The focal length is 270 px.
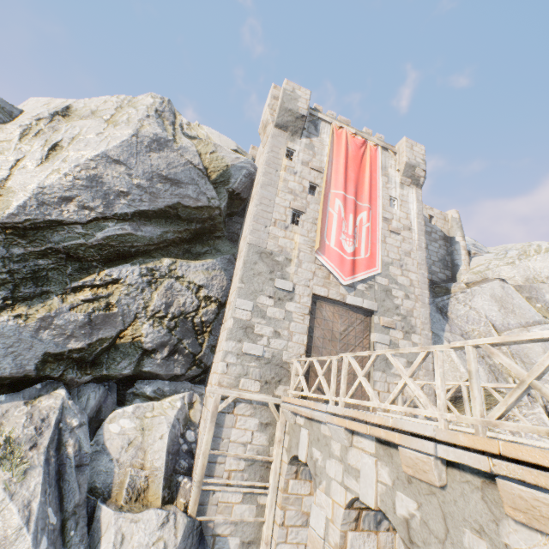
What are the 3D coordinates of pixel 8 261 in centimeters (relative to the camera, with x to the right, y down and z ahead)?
(-747, -37, 770)

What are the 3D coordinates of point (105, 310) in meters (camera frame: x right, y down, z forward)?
(-5.40, 1.16, 8.74)

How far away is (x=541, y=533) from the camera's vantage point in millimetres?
2783

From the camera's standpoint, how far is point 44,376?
7.94 meters

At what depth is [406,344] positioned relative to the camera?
38.8 feet

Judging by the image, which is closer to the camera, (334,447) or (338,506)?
(338,506)

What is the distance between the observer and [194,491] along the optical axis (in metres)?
7.55

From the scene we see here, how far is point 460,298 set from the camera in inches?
626

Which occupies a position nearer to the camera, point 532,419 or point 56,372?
point 56,372

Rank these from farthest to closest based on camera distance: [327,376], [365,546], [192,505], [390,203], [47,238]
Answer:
[390,203]
[327,376]
[47,238]
[192,505]
[365,546]

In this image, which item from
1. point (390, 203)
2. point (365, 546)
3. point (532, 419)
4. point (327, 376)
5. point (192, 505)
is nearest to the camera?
point (365, 546)

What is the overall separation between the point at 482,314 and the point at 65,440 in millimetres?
18560

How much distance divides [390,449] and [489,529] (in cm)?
168

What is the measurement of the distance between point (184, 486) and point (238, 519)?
1.75 meters

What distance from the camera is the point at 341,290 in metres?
11.6

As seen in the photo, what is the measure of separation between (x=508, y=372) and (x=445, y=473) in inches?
480

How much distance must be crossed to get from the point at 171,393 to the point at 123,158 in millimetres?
8738

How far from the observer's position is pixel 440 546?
363cm

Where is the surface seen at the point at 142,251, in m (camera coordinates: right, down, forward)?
(-4.95, -0.86, 10.33)

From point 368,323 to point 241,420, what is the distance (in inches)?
253

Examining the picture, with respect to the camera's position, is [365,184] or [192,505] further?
[365,184]

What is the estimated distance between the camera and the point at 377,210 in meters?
13.7

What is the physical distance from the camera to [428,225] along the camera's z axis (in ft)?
64.0
